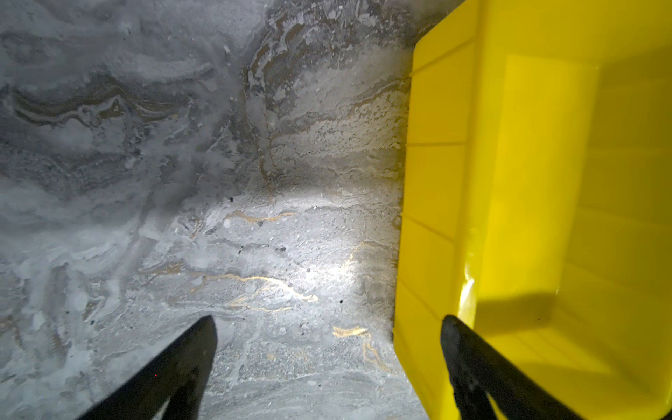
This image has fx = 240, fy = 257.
- How far is the surface at <333, 16> from where the picture was taken (millimeters)?
- 147 mm
- How much farther off is the surface at <587, 307> than the surface at <79, 135> (millimeters)?
- 62 mm
- Find the depth of the surface at <295, 57>. Use millimeters.
- 147 mm
- Is the surface at <326, 82> more remote from the camera than the surface at <555, 363>? Write 1 for yes and 0 for no.
- 0
- I want to know how far the surface at <555, 363> is from the surface at <79, 135>. Use millimeters.
- 360 mm
